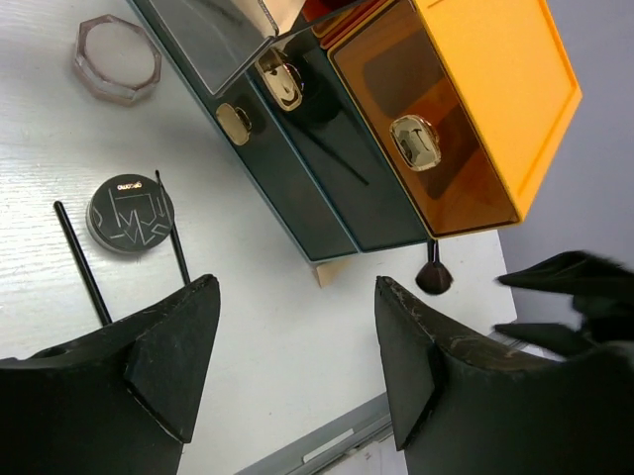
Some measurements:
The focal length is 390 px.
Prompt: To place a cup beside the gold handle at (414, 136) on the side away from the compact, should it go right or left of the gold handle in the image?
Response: right

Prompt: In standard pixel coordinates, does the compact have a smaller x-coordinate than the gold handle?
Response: yes

